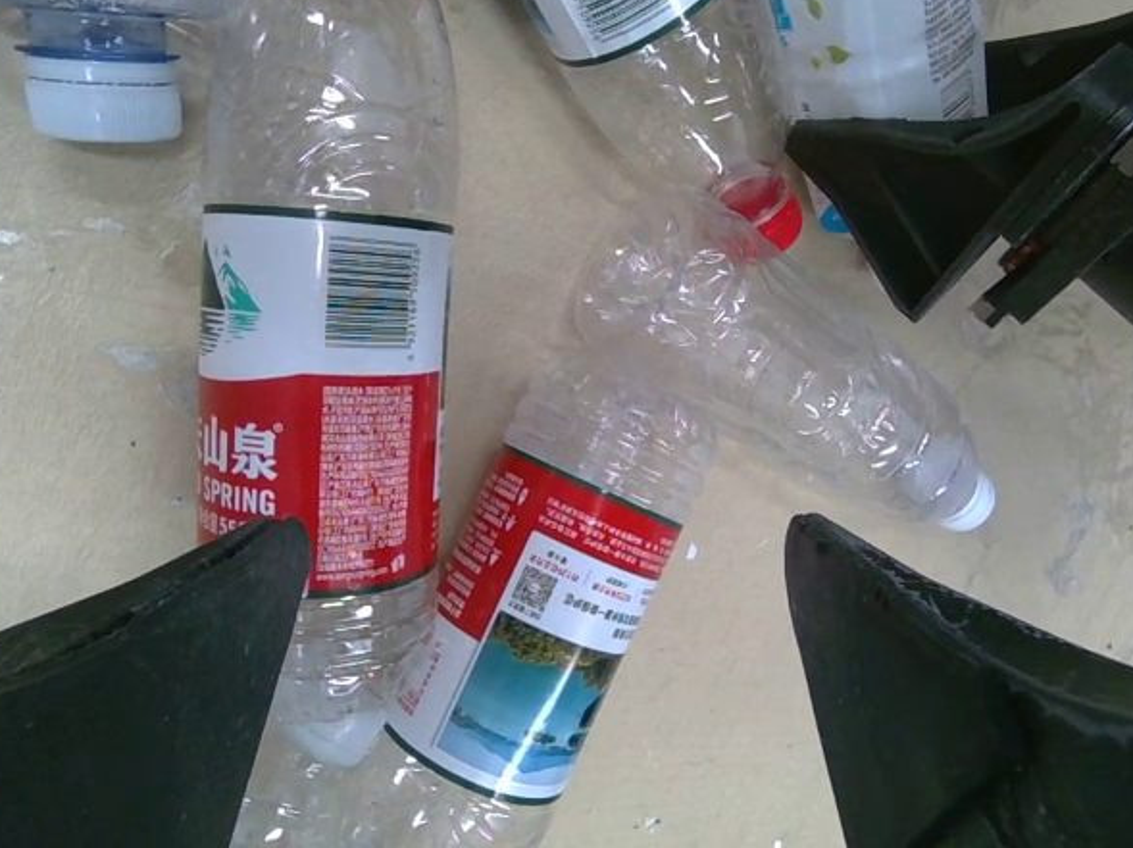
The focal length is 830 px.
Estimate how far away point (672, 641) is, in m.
0.34
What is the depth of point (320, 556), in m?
0.20
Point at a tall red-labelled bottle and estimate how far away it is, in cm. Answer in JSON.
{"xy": [329, 164], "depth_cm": 18.9}
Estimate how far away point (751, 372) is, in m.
0.26
